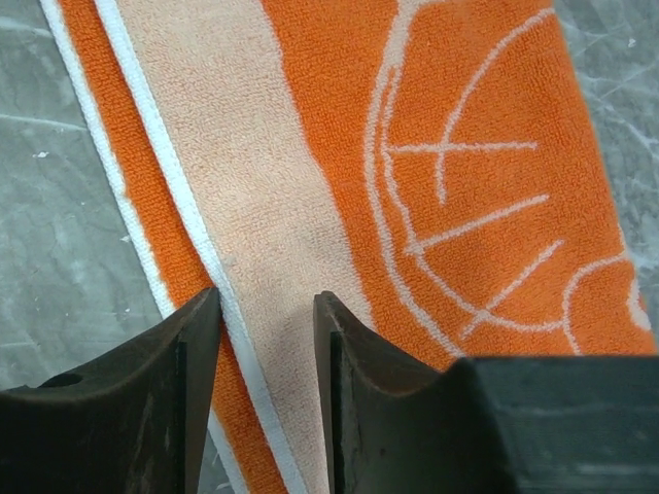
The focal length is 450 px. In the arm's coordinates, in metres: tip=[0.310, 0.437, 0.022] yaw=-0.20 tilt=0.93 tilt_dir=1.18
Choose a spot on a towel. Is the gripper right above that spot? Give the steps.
Towel: at (344, 141)
Where the gripper would land: (265, 300)
Gap right in the picture ~ 0.028 m
Gap up in the picture ~ 0.056 m
Picture right, in the arm's axes = (cos(yaw), sin(yaw)) = (cos(-0.20), sin(-0.20)) = (0.980, -0.199)
Picture up, in the arm's axes = (-sin(yaw), cos(yaw)) = (0.199, 0.980)
Move = gap right * picture right + gap up * picture up = 0.028 * (0.980, -0.199) + 0.056 * (0.199, 0.980) = (0.039, 0.049) m
Target = tip + move = (0.310, 0.437) + (0.039, 0.049) = (0.349, 0.486) m
Length of the move = sqrt(0.039**2 + 0.049**2) = 0.063 m
Lined up (within 0.02 m)? 0.063 >= 0.02, so no
